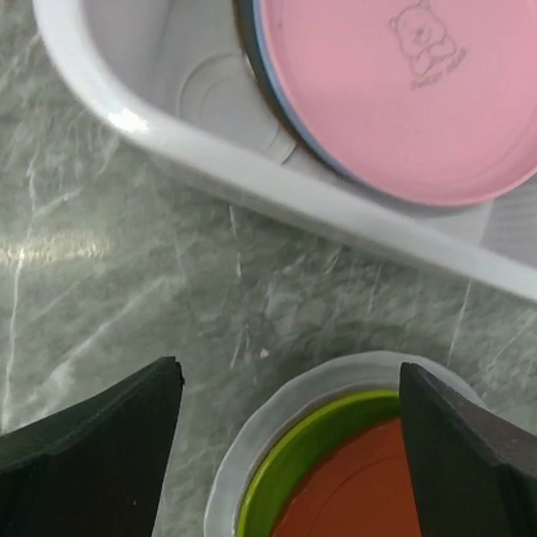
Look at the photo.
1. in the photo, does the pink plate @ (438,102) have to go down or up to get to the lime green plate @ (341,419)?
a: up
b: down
b
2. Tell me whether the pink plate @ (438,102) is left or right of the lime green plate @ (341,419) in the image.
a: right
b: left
a
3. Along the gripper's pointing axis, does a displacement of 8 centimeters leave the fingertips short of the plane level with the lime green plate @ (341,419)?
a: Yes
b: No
b
